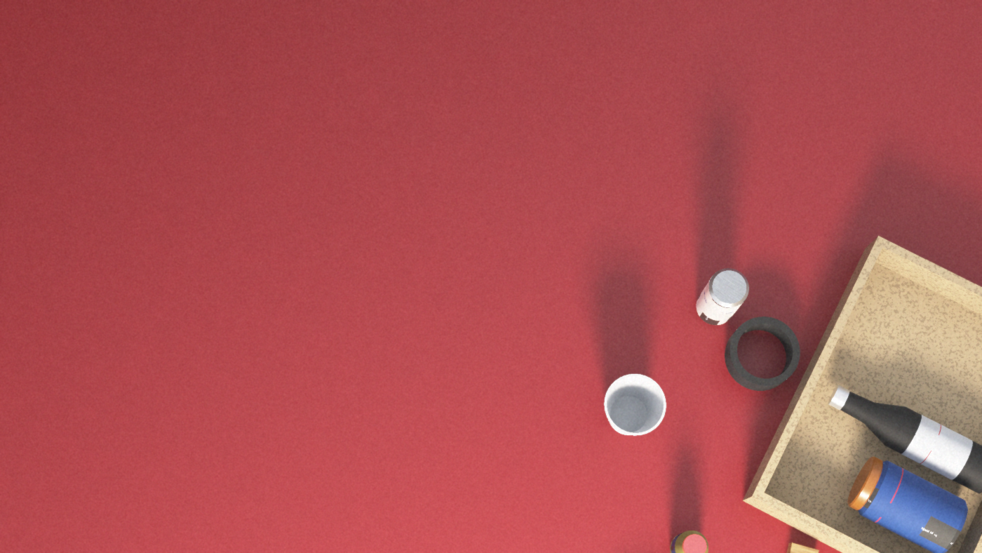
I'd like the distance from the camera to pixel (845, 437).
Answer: roughly 208 cm
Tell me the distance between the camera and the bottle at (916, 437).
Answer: roughly 202 cm
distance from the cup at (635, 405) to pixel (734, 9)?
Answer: roughly 61 cm
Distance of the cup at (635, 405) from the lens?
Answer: roughly 209 cm
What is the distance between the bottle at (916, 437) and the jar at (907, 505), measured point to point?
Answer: roughly 10 cm
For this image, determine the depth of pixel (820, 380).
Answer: roughly 210 cm
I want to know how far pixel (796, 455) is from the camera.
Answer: roughly 208 cm
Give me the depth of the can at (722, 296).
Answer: roughly 199 cm
